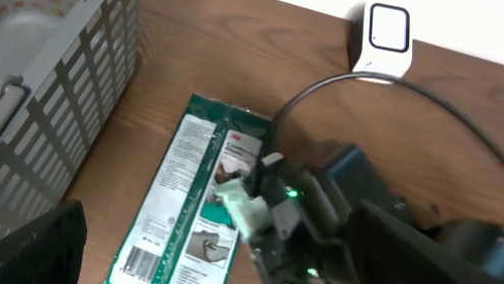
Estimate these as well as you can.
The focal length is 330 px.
In the gripper's forward direction, the gap from the tips to the package measures 22.0 centimeters.
The arm's lateral step to align the jaws with the package is 4.0 centimeters left.
